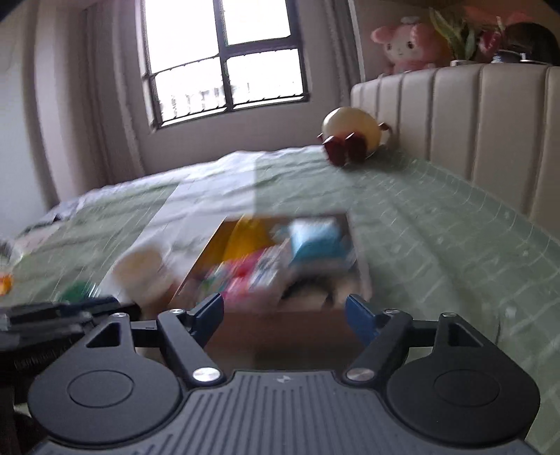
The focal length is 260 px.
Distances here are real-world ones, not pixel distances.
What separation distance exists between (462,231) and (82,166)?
2.494 m

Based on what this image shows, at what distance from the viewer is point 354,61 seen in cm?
165.8

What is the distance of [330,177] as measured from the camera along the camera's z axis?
2.398ft

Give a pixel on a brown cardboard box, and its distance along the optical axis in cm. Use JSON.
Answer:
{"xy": [280, 326], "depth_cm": 22.9}

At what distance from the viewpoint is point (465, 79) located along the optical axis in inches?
16.02

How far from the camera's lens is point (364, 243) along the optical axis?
1.314 ft

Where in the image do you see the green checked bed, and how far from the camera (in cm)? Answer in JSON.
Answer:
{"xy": [438, 224], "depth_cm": 41.1}

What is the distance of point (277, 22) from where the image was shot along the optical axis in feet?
5.538

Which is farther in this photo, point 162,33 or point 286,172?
point 162,33

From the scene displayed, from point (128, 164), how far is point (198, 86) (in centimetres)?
90.1

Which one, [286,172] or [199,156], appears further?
[199,156]

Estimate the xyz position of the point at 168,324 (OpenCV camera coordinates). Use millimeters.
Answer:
(-40, 31, 81)

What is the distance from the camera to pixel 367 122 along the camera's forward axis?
821mm

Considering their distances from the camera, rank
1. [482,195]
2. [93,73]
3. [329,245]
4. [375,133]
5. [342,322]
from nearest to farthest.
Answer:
[342,322] < [329,245] < [482,195] < [375,133] < [93,73]

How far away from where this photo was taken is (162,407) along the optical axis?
0.130ft

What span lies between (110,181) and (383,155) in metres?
2.239

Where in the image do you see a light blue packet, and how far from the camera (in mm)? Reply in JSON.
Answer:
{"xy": [315, 242], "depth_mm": 285}

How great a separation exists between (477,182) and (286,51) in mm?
2022

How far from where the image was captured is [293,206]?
58.1 cm

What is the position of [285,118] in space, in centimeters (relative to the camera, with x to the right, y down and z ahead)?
(2.5, -97.4, 200.8)
